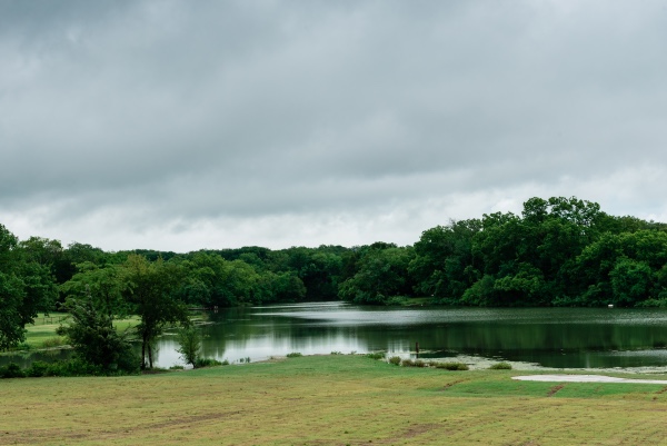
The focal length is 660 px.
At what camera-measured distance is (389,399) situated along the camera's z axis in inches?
936

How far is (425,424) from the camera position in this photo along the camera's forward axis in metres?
18.2

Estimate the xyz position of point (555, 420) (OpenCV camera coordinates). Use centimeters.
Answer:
(604, 538, 1802)

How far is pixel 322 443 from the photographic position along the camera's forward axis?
15812 mm

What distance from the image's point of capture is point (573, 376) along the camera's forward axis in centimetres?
2941

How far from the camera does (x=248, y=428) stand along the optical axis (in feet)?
59.7

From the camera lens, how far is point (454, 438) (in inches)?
632

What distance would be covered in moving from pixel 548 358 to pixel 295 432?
2854 centimetres

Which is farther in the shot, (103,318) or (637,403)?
(103,318)

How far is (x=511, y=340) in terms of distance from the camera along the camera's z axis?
177ft

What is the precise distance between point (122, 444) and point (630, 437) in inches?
473

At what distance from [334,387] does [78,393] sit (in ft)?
35.4

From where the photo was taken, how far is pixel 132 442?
1617 centimetres

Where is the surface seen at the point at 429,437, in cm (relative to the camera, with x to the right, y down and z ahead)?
(236, 528, 1628)

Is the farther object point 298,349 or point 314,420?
point 298,349

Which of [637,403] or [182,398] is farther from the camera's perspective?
[182,398]

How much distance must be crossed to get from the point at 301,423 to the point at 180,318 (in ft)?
94.8

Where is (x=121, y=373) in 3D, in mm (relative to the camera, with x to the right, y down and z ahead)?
(-12476, 8841, 39000)

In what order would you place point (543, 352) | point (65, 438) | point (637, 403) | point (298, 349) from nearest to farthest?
1. point (65, 438)
2. point (637, 403)
3. point (543, 352)
4. point (298, 349)

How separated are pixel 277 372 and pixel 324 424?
56.7 feet

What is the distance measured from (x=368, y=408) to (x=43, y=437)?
378 inches

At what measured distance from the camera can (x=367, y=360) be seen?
1607 inches

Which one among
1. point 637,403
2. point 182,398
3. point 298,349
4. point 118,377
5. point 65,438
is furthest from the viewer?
point 298,349
